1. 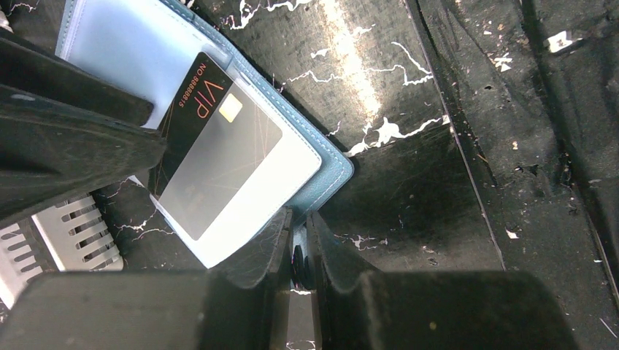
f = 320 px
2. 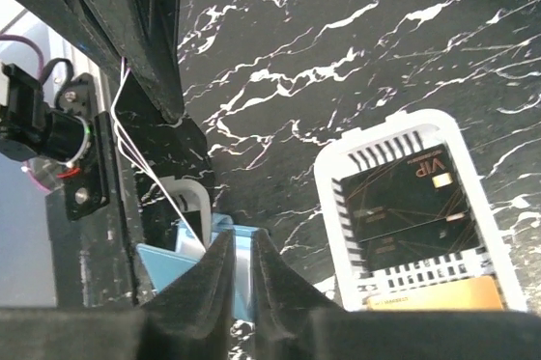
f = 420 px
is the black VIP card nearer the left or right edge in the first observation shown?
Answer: left
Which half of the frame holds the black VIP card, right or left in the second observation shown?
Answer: right
